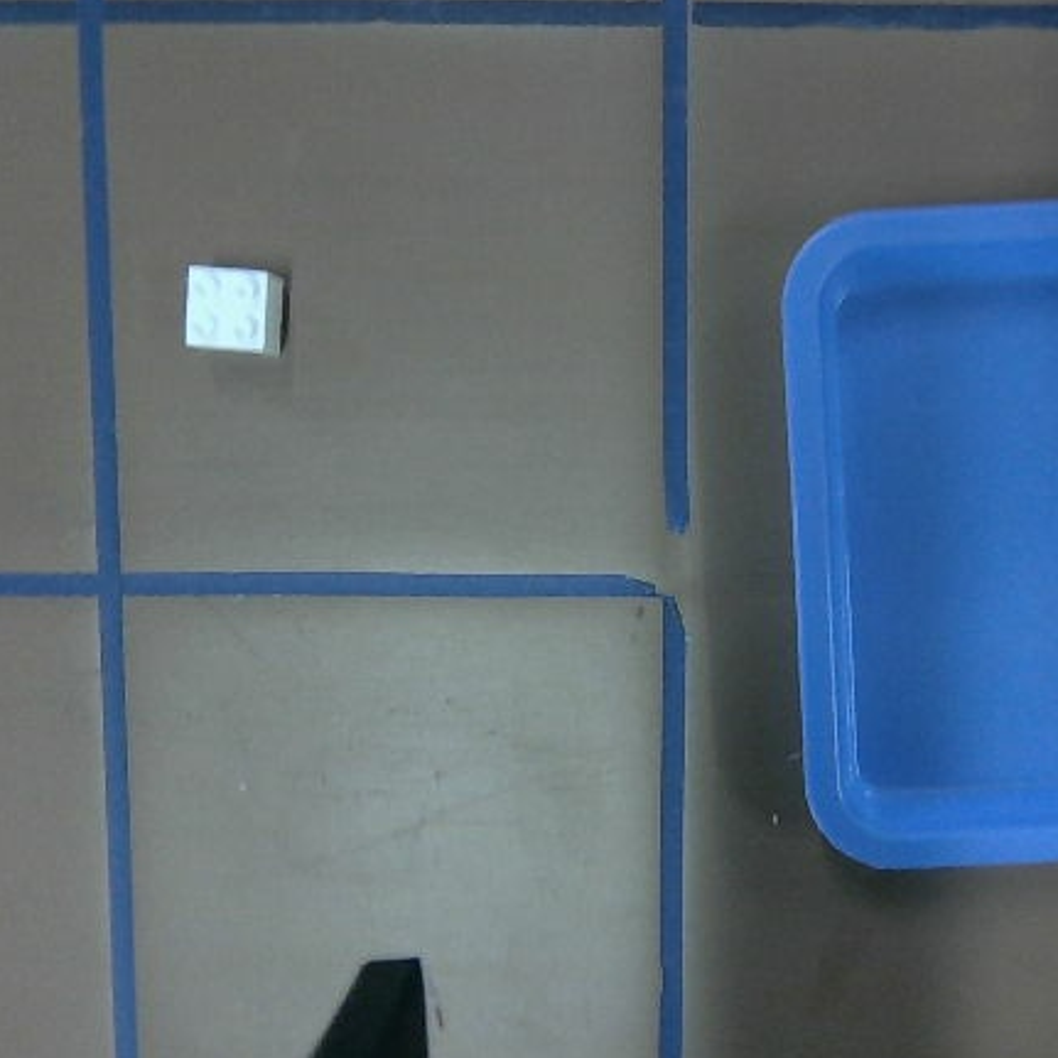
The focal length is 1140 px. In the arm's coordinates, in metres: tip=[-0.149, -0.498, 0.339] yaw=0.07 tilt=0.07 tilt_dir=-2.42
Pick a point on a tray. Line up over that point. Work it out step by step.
Tray: pixel (813, 580)
Spot straight below the gripper: (761, 574)
Error right in the image ≈ 0.020 m
Error up in the image ≈ 0.005 m
Image right, in the arm's axes = (cos(yaw), sin(yaw)) = (cos(0.07), sin(0.07)) = (0.998, 0.070)
Image up, in the arm's axes = (-sin(yaw), cos(yaw)) = (-0.070, 0.998)
Move = error right × image right + error up × image up = 0.020 × (0.998, 0.070) + 0.005 × (-0.070, 0.998) = (0.020, 0.006) m
Target = tip + move = (-0.149, -0.498) + (0.020, 0.006) = (-0.129, -0.492) m
Distance to move = √(0.020² + 0.006²) = 0.021 m
Already lined up (within 0.02 m)? 0.021 ≥ 0.02, so no
